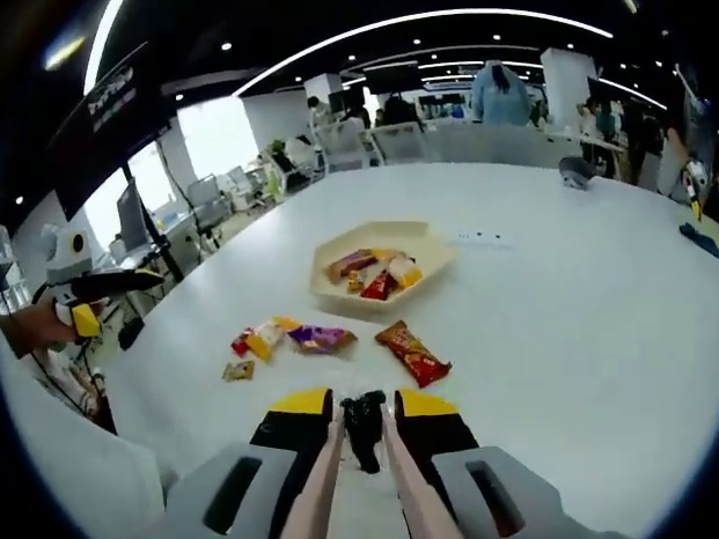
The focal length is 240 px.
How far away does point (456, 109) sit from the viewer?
4909 mm

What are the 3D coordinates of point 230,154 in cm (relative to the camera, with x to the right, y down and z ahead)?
(-278.4, -250.3, 435.6)

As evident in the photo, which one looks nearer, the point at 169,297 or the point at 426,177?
the point at 169,297

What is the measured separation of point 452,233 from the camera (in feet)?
1.35

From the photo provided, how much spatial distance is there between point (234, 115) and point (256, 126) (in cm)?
64.3

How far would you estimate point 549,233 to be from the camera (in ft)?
1.12

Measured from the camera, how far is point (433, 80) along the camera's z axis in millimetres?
5127

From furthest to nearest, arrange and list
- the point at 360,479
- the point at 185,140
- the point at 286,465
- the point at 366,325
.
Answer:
the point at 185,140 → the point at 366,325 → the point at 360,479 → the point at 286,465

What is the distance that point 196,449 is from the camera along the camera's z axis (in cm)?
17.3

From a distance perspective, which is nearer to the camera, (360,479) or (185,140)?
(360,479)

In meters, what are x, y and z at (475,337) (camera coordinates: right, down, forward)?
(0.122, 0.071, 0.232)

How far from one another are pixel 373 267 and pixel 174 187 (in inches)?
195.60

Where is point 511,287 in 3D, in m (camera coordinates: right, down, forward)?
(0.195, 0.022, 0.272)

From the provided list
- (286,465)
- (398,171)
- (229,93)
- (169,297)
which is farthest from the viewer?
(229,93)

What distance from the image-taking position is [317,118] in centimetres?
378.0

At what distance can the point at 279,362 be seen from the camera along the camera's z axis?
0.27 meters

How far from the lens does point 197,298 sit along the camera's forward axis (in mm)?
448

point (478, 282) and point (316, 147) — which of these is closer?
point (478, 282)

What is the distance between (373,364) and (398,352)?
1.18 inches

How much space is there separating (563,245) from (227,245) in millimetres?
820

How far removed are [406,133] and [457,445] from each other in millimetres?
1853

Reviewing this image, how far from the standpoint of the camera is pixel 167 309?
1.481 feet

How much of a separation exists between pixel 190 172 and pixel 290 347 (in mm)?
5135
